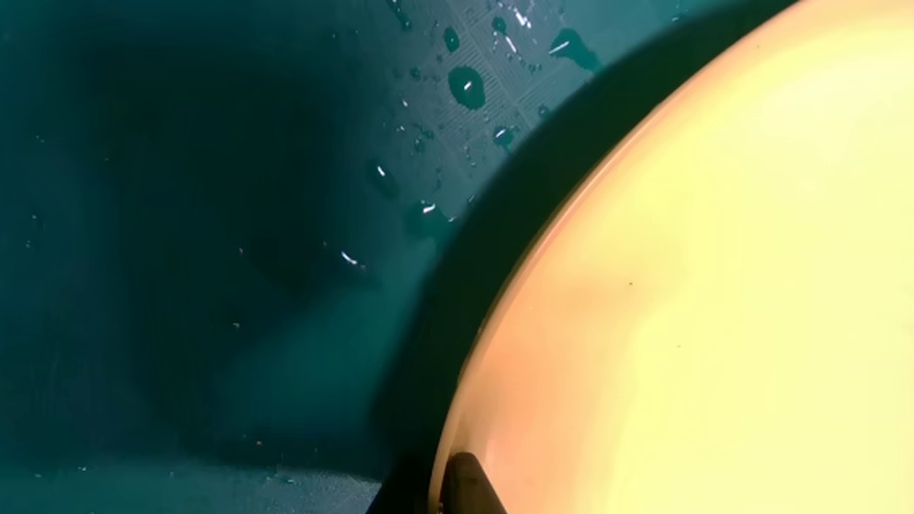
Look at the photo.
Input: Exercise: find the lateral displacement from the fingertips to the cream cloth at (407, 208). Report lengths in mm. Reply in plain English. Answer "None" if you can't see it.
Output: None
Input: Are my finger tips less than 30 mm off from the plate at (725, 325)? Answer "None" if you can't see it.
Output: no
